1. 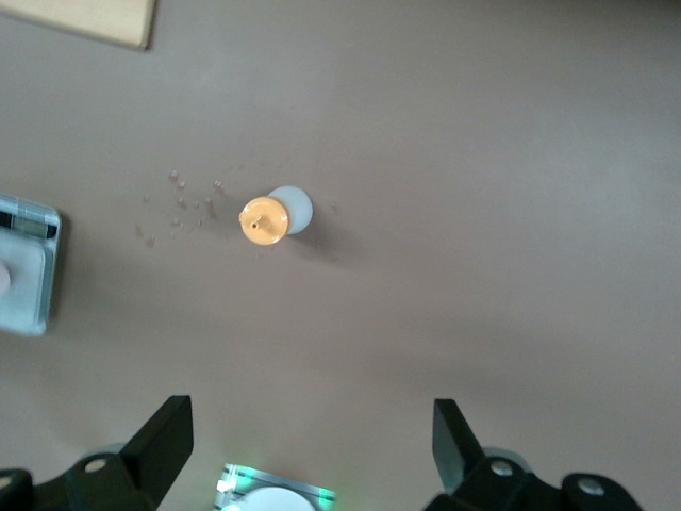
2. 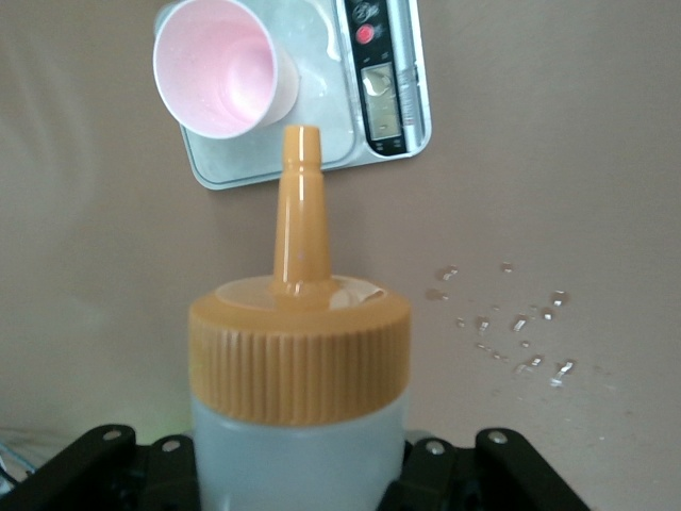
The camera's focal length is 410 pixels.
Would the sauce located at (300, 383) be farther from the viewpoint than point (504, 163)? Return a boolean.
false
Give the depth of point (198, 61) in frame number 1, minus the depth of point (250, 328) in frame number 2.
49.7 cm
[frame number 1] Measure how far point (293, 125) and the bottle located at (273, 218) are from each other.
about 19.9 cm
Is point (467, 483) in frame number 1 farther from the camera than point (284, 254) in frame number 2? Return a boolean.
false
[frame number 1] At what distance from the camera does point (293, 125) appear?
about 58.7 cm
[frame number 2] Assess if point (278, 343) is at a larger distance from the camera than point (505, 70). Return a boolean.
false
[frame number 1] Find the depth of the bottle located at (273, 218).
about 45.2 cm
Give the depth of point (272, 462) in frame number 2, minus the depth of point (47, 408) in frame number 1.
-61.0 cm
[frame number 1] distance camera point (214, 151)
about 60.0 cm
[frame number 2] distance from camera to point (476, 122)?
about 33.2 cm
